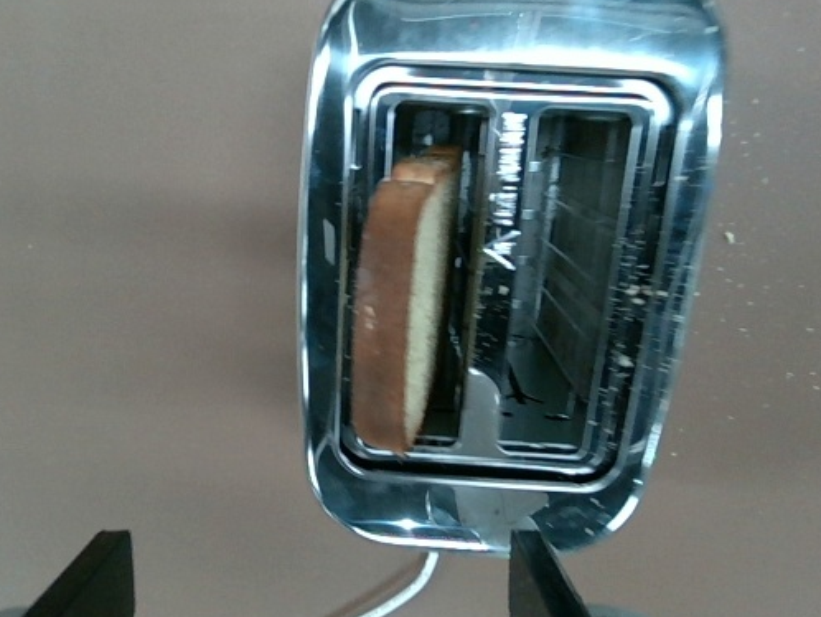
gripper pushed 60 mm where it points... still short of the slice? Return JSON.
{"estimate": false}
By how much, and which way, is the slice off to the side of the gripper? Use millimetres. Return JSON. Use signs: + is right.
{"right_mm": 23}
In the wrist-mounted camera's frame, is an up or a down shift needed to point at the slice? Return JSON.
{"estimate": "up"}
